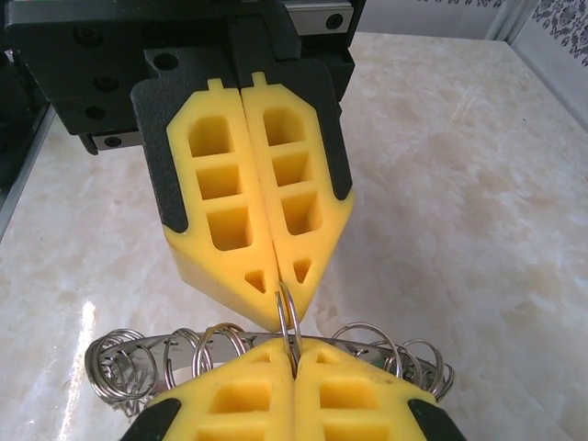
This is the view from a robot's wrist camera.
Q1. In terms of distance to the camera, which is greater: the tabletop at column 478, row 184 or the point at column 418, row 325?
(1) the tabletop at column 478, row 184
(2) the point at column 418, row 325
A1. 1

